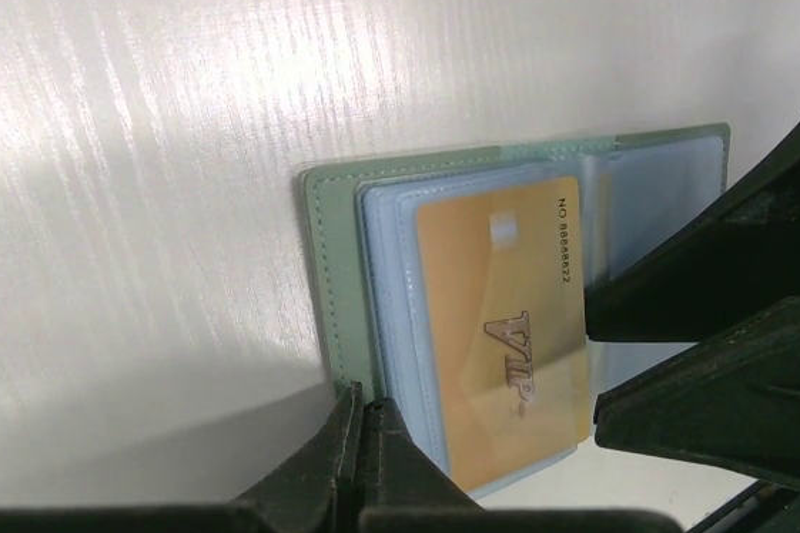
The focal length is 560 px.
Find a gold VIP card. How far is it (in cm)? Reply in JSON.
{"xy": [501, 251], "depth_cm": 15.5}
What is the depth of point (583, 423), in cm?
18.4
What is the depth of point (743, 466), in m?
0.130
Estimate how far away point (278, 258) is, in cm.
13.6
